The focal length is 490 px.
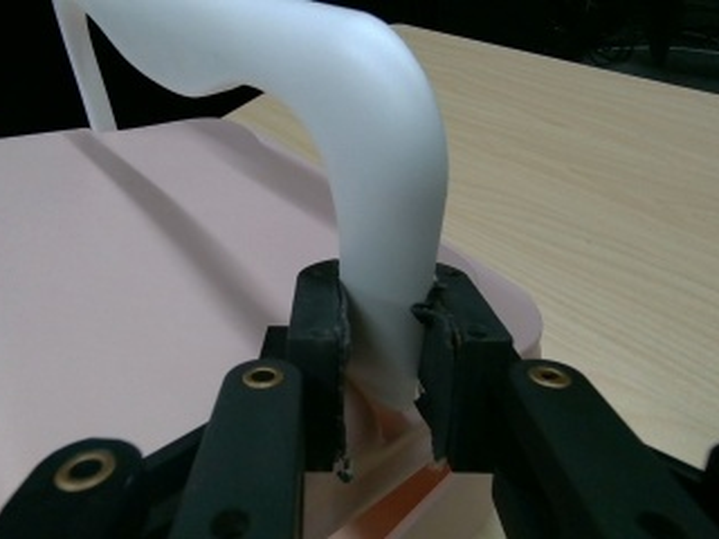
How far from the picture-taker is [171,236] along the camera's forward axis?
0.162 meters

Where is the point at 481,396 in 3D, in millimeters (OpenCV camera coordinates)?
(19, 20, 77)

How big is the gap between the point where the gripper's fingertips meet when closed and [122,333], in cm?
6.2

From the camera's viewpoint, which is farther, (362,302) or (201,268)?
(201,268)

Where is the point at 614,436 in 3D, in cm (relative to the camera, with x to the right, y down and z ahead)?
(3.1, 2.0, 6.0)

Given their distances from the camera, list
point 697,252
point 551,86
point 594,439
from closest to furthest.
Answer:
point 594,439 → point 697,252 → point 551,86

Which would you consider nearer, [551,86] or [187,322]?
[187,322]

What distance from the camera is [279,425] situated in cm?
6.0

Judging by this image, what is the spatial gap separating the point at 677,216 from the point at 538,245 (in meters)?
0.105

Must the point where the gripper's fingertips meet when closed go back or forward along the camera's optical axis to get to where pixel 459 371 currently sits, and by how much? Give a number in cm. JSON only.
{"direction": "back", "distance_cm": 3.7}

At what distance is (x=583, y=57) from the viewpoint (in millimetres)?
1787

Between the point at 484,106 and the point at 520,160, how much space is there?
0.335ft

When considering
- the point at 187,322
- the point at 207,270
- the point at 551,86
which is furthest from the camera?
the point at 551,86

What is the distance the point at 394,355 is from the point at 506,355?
2.6 cm

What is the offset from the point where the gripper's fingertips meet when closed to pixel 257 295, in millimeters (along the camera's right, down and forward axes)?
(-31, -2, 18)

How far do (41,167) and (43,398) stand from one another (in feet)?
0.442

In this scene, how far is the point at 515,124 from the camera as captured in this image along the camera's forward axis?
48.8 centimetres

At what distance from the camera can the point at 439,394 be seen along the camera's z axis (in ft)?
0.271

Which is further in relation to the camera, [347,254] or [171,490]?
[347,254]

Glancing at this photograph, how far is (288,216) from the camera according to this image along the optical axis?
174 mm

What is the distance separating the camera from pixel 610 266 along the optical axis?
354 millimetres

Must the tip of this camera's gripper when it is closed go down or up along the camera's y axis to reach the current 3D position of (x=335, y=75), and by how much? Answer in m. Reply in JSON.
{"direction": "up", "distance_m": 0.038}

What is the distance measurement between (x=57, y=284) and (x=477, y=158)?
0.393m

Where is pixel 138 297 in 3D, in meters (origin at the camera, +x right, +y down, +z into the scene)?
(-0.061, 0.008, 0.132)

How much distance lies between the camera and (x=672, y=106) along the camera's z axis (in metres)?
0.470

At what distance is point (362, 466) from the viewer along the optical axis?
100mm

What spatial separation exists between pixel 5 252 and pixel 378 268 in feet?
0.442
